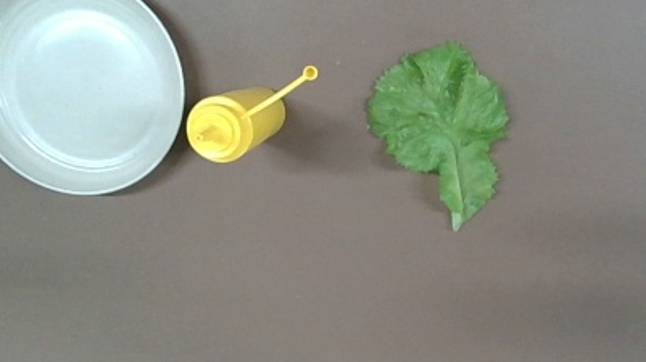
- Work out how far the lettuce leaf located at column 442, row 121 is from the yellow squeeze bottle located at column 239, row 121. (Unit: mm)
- The 3D distance between the lettuce leaf located at column 442, row 121 and the yellow squeeze bottle located at column 239, row 121 comes to 204 millimeters.
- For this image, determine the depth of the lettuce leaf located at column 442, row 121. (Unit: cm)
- The lettuce leaf located at column 442, row 121 sits 56.6 centimeters from the camera.
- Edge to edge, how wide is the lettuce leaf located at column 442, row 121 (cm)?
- The lettuce leaf located at column 442, row 121 is approximately 14.4 centimeters in width.
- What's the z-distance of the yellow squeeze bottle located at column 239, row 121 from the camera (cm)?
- The distance between the lens and the yellow squeeze bottle located at column 239, row 121 is 43.2 centimeters.
